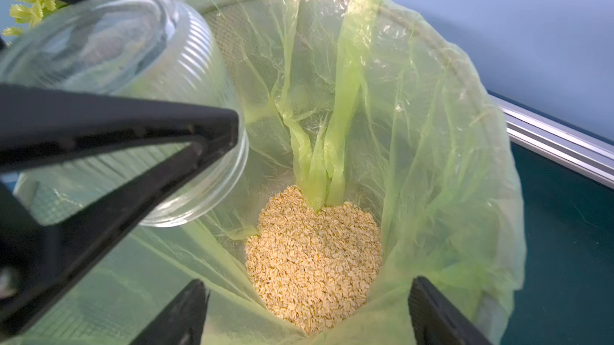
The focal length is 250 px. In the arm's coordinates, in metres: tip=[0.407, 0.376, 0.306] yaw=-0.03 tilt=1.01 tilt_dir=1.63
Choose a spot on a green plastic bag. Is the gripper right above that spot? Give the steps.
Green plastic bag: pixel (375, 123)
Going straight down, the gripper lands at: (330, 309)
Offset right in the image ≈ 0.054 m
Offset up in the image ≈ 0.138 m
Image right, in the arm's axes = (cos(yaw), sin(yaw)) = (cos(-0.03), sin(-0.03)) = (1.000, -0.030)
Image up, in the arm's axes = (-sin(yaw), cos(yaw)) = (0.030, 1.000)
Move = offset right * image right + offset up * image up = 0.054 * (1.000, -0.030) + 0.138 * (0.030, 1.000) = (0.058, 0.136) m
New position = tip + move = (0.407, 0.376) + (0.058, 0.136) = (0.465, 0.512) m
Distance to move = sqrt(0.058^2 + 0.136^2) = 0.148 m
Lined up (within 0.02 m)? 0.148 >= 0.02, so no
